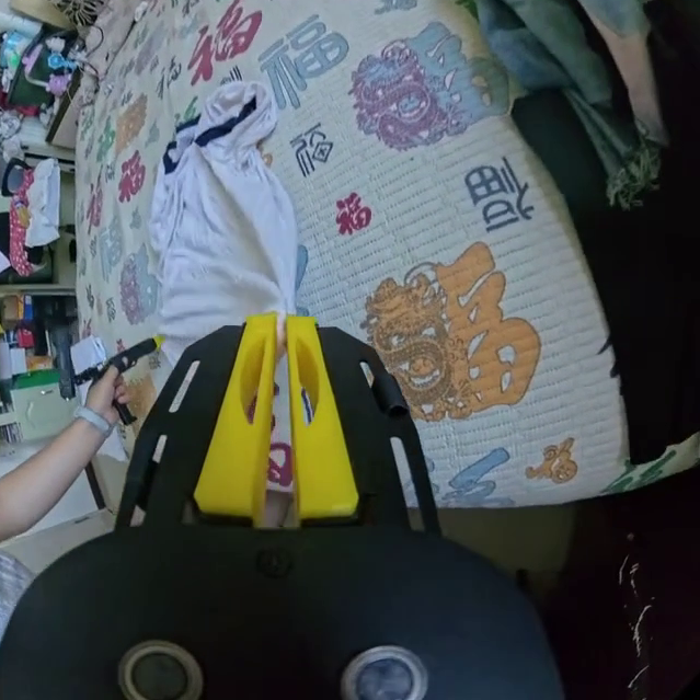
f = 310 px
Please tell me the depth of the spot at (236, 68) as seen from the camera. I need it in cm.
In camera coordinates, the spot at (236, 68) has a depth of 35.2 cm.
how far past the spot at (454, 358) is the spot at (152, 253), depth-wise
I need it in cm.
Measured from the camera, the spot at (152, 253) sits behind the spot at (454, 358) by 19.3 cm.
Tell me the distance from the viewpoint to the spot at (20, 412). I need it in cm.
Relative to the camera, the spot at (20, 412) sits at a depth of 128.1 cm.
